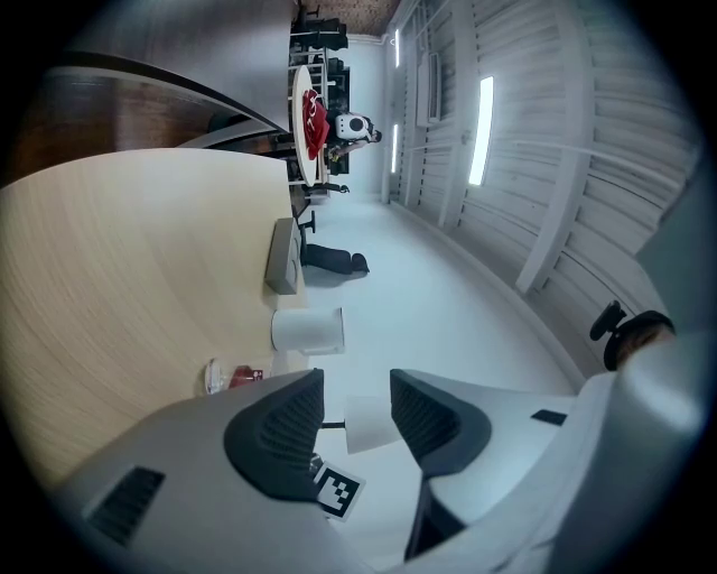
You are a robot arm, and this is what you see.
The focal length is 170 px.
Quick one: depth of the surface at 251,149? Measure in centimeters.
163.8 cm

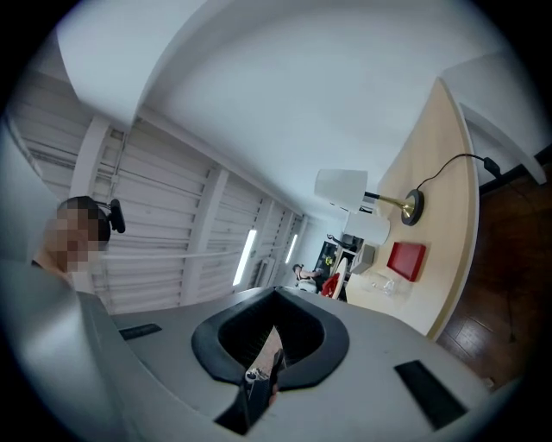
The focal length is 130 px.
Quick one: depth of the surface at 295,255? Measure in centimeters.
553.4 cm

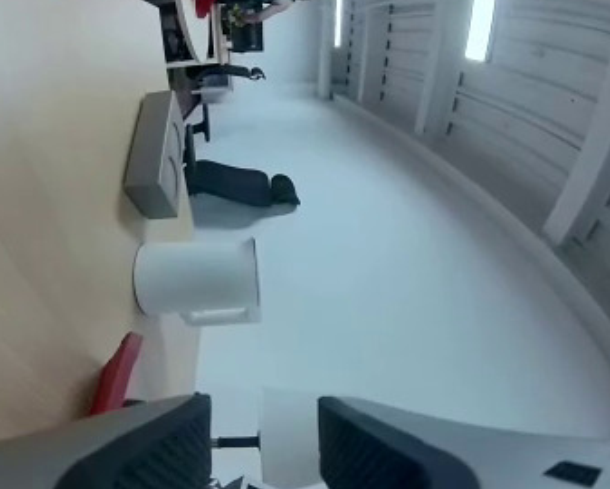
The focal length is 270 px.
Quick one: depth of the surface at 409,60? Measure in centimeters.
332.6 cm

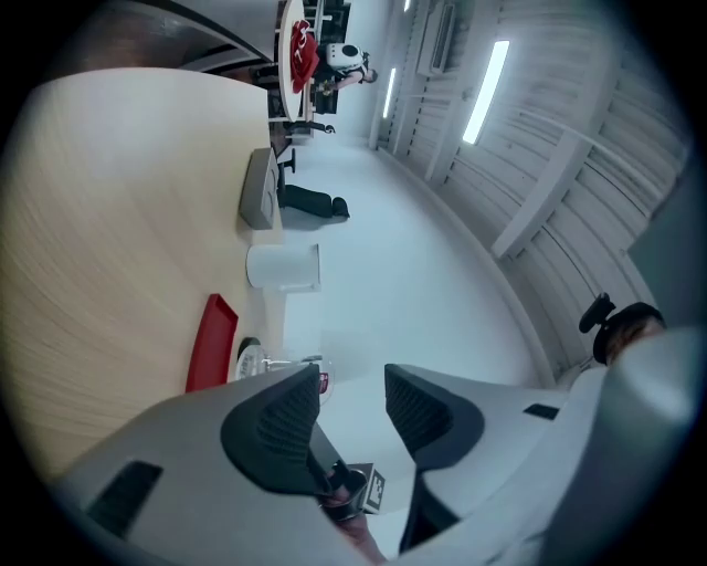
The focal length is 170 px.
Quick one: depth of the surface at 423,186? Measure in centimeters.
253.6 cm

